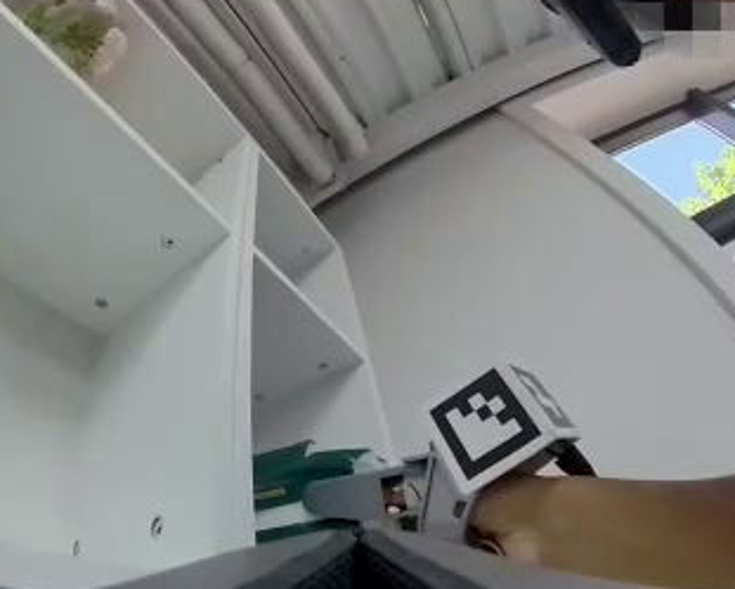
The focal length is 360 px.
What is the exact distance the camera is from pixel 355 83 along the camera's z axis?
158.2 cm

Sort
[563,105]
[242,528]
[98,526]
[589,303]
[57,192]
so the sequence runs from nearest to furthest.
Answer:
[242,528]
[98,526]
[57,192]
[589,303]
[563,105]

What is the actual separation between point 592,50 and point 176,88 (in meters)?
1.85

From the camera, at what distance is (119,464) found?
247 mm

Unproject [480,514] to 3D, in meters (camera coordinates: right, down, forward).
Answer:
(0.068, 0.127, 0.180)

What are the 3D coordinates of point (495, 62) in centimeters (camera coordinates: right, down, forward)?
(61.8, -114.6, 158.4)

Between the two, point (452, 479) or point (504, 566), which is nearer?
point (504, 566)

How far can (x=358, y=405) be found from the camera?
528mm

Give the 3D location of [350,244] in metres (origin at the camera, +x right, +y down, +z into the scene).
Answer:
(-0.066, -0.201, 1.438)

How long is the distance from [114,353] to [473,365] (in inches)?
30.59

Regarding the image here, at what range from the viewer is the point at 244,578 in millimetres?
64

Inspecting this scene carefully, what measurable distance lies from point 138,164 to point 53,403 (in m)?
0.28

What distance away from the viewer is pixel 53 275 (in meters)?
0.34

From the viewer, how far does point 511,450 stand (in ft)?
0.59

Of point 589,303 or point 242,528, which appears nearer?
point 242,528

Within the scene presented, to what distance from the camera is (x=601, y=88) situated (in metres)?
1.45

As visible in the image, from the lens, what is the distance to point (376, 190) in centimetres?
160.7

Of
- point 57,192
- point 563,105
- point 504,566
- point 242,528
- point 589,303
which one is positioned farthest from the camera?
point 563,105

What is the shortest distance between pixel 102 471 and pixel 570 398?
0.84 meters

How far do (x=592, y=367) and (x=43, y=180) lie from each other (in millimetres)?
983

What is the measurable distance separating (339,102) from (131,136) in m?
1.08

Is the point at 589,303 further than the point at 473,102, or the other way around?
the point at 473,102

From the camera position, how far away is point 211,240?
14.49 inches
